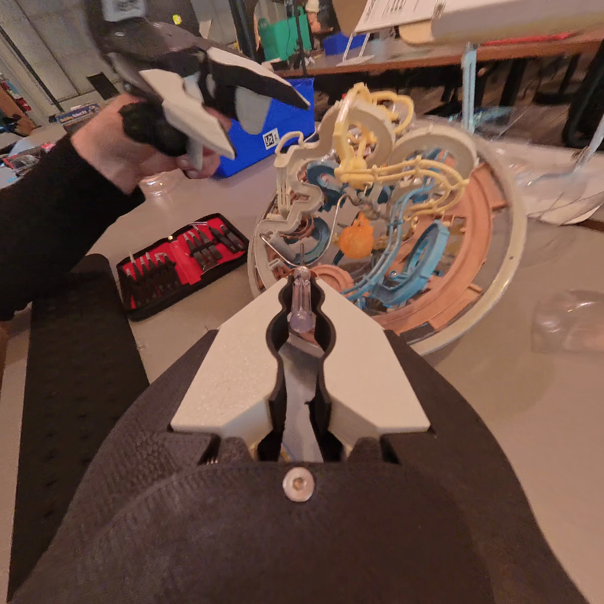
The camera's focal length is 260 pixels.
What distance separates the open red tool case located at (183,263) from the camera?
Its depth is about 38.0 cm.
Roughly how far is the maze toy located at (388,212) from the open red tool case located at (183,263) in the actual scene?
31.0 cm or so.
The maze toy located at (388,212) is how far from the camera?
It's about 17.1 cm away.
